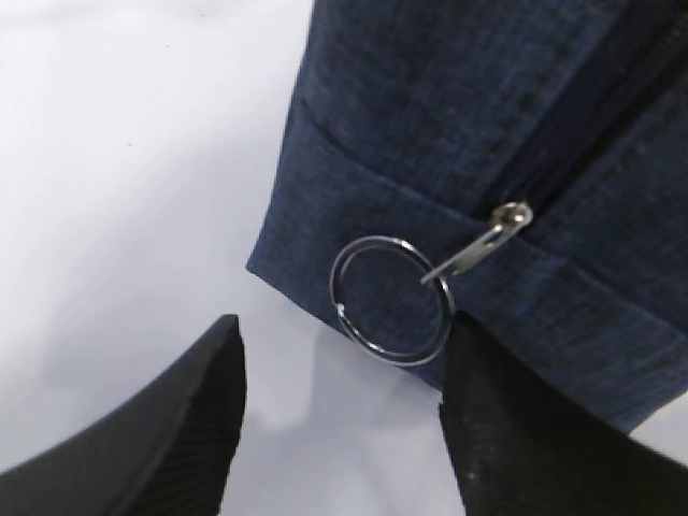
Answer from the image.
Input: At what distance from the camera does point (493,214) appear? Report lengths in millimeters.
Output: Around 102 mm.
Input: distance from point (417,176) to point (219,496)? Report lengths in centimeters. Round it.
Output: 7 cm or so.
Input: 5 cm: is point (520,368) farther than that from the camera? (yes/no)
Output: yes
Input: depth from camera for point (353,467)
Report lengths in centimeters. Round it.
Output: The camera is 17 cm from point (353,467).
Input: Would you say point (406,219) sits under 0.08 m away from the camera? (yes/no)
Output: no
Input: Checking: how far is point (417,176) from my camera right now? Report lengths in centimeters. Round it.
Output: It's 11 cm away.
